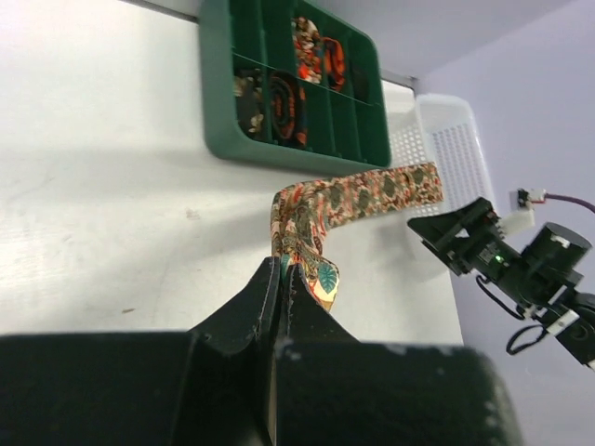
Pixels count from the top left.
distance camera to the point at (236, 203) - 49 centimetres
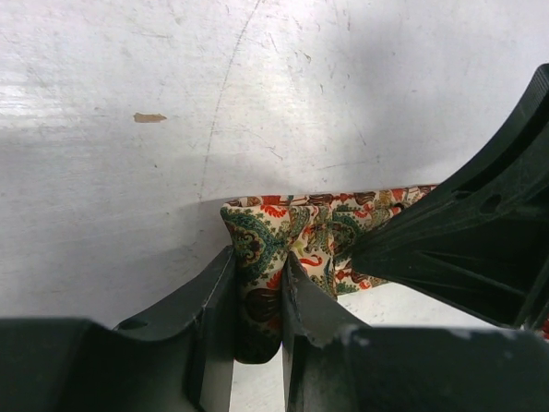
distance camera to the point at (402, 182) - 25 centimetres
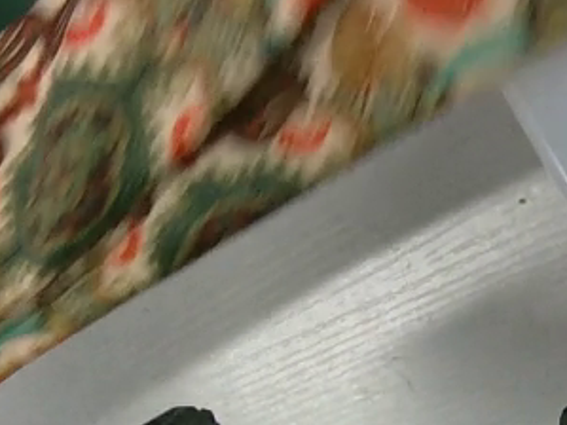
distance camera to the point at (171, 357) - 25 centimetres
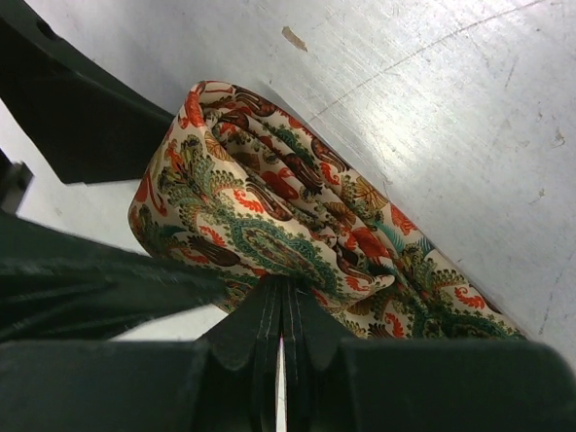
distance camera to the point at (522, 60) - 11 centimetres
